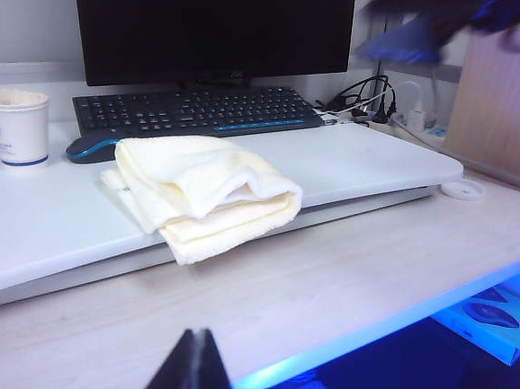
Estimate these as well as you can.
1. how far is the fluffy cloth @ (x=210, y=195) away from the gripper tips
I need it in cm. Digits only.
31.4
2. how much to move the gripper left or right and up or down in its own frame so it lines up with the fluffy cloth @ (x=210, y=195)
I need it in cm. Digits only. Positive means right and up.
-2.2, -13.7
